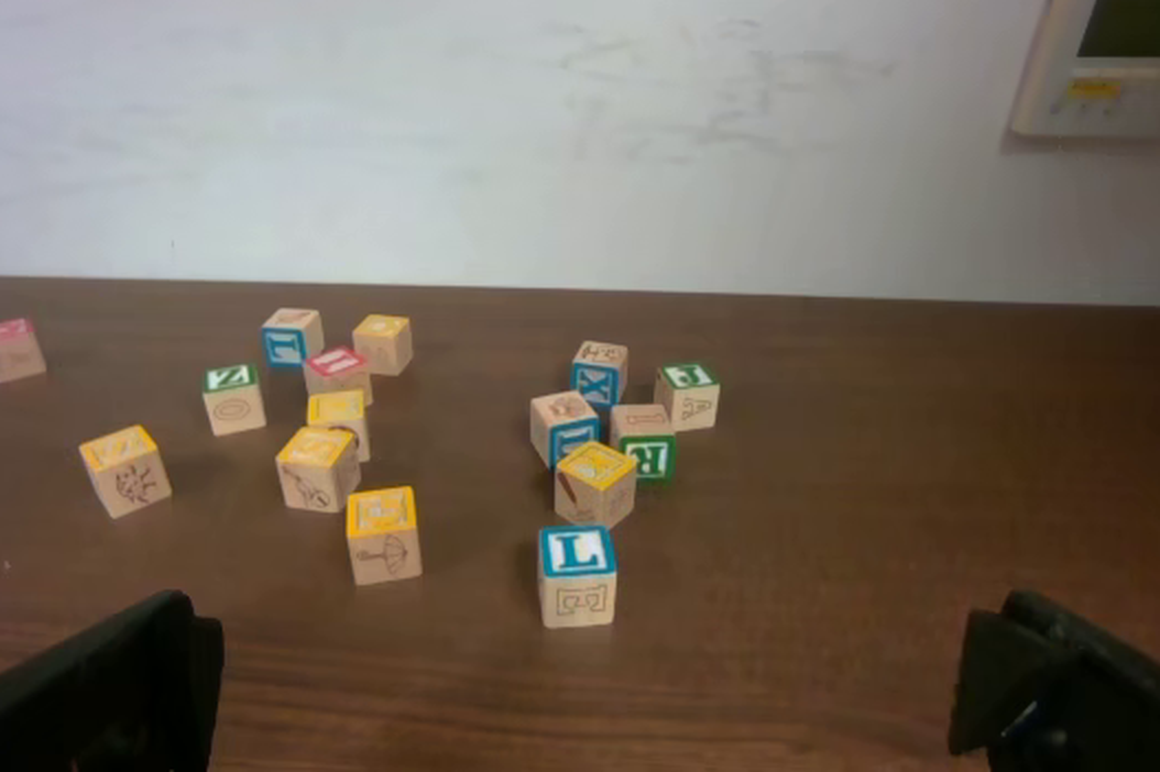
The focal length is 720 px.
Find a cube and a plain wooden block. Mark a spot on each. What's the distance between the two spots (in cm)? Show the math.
Cube: at (119, 456), depth ≈ 36.8 cm
Plain wooden block: at (564, 421), depth ≈ 40.4 cm
Difference across the image ≈ 23.2 cm
Depth difference = 40.4 − 36.8 = 3.6 cm
Straight-line distance = √(difference across the image² + depth difference²) = √(23.2² + 3.6²) = 23.5 cm
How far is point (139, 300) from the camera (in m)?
0.610
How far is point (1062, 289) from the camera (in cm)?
62.4
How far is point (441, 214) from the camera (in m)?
0.614
